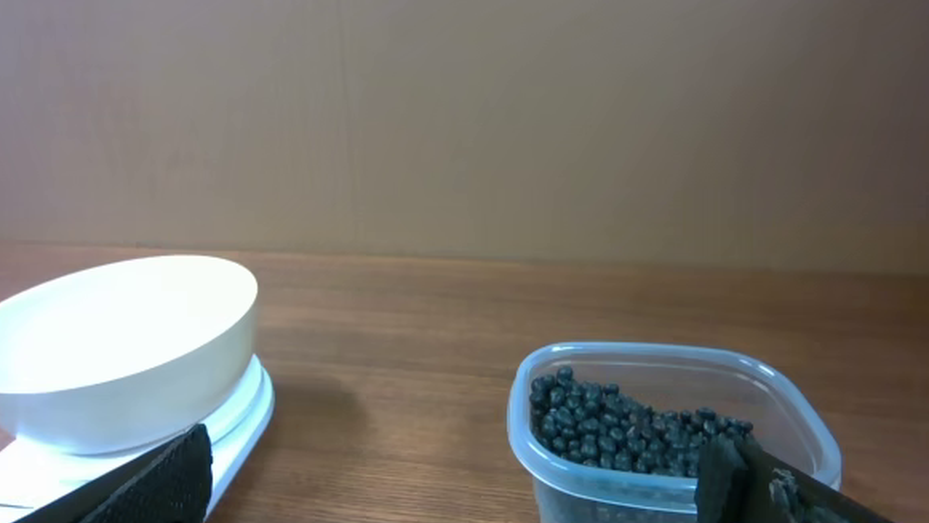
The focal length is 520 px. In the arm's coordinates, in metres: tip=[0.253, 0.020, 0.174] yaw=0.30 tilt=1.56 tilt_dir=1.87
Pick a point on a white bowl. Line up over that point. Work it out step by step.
White bowl: at (107, 347)
Going straight down, the gripper lands: below the picture
Offset right in the picture ≈ -0.263 m
Offset up in the picture ≈ 0.242 m
Picture right, in the arm's axes = (cos(yaw), sin(yaw)) = (cos(0.30), sin(0.30)) = (0.955, 0.296)
Picture up, in the arm's axes = (-sin(yaw), cos(yaw)) = (-0.296, 0.955)
Move = offset right × picture right + offset up × picture up = -0.263 × (0.955, 0.296) + 0.242 × (-0.296, 0.955) = (-0.323, 0.153) m
Goal = tip + move = (0.253, 0.020) + (-0.323, 0.153) = (-0.070, 0.173) m
Length of the move = √((-0.323)² + 0.153²) = 0.357 m
Lined up to begin with (within 0.02 m)? 0.357 ≥ 0.02, so no
